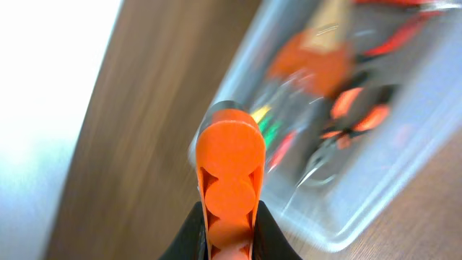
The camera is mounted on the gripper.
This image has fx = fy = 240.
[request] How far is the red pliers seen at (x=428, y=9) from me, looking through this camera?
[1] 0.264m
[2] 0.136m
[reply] 1
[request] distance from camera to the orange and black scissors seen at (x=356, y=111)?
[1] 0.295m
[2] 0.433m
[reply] 1
